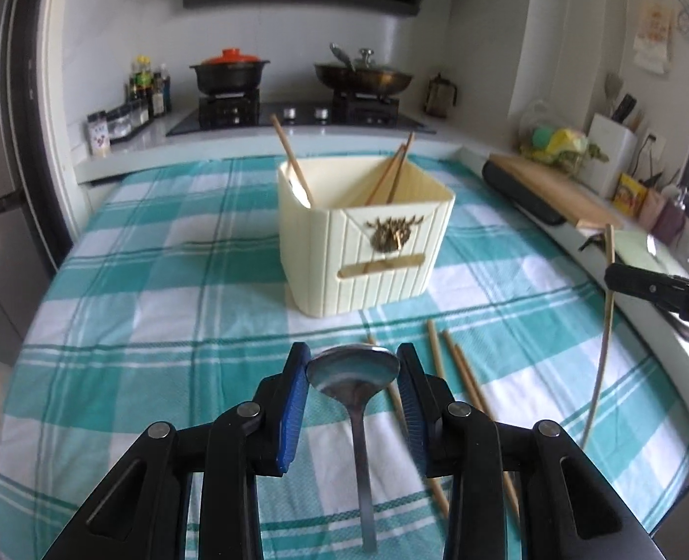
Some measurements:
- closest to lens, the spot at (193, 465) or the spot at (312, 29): the spot at (193, 465)
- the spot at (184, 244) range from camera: 381 mm
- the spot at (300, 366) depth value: 102 mm
